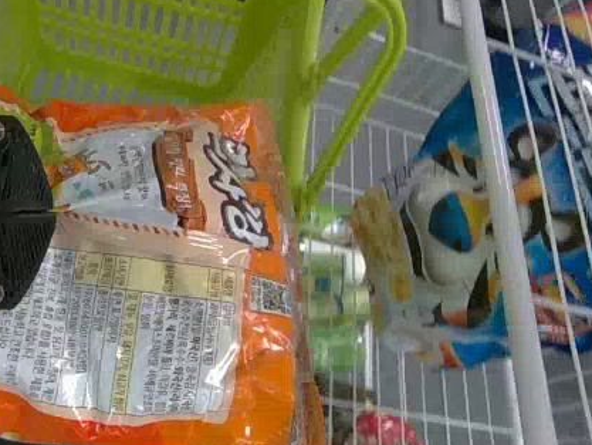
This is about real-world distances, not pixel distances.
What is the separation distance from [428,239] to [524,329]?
0.258m

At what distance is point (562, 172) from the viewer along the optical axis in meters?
0.438

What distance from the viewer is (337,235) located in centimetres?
88.1

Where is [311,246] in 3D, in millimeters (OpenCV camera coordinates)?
(22, 36, 858)

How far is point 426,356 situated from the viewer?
556 mm

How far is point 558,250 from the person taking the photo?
424 millimetres

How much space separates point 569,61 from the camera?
1.492 feet

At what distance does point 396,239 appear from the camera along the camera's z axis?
0.535 metres

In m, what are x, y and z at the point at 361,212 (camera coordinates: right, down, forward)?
(0.067, -0.011, 0.601)

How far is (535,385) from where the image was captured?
240 millimetres

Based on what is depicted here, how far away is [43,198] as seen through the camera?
160 mm

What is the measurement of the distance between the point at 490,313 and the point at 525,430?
0.746ft

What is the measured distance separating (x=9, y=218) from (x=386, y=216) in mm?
442

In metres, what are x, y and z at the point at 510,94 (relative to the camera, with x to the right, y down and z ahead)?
(0.176, -0.106, 0.478)

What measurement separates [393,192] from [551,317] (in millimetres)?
187

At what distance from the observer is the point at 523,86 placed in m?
0.466
